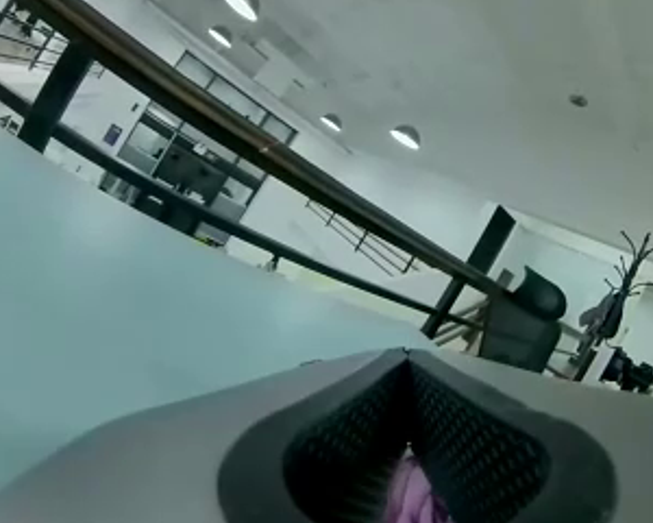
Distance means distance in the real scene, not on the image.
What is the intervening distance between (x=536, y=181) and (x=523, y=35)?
205.3cm

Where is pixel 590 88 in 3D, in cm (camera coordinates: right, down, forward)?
(294.7, -186.9, 257.7)

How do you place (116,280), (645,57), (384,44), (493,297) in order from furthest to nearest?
1. (384,44)
2. (645,57)
3. (493,297)
4. (116,280)

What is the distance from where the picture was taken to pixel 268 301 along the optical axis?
0.664 meters

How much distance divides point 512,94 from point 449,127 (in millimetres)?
1568

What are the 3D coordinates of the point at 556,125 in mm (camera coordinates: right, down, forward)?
(3205, -1833, 3612)

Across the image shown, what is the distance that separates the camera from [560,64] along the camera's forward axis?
101.24 inches

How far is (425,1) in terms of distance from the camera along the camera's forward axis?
2.892 m

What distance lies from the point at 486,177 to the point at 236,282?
4.752 metres

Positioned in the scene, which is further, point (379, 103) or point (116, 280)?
point (379, 103)

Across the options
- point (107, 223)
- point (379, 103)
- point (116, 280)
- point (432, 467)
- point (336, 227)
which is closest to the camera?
point (432, 467)

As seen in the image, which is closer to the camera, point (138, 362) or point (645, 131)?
point (138, 362)

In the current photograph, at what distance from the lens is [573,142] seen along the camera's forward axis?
3.423 m

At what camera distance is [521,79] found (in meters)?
3.233

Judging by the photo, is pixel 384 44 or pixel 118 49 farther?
pixel 384 44

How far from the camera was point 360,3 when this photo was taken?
3.524 metres

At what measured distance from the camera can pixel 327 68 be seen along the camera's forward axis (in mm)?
5690

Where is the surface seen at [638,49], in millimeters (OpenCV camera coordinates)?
(2785, -1829, 1695)

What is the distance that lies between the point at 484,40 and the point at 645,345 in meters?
5.104

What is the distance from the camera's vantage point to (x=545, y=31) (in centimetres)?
231.0

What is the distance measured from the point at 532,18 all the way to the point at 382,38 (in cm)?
232.7

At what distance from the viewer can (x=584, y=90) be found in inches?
105.25

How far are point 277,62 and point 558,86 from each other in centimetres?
499.4
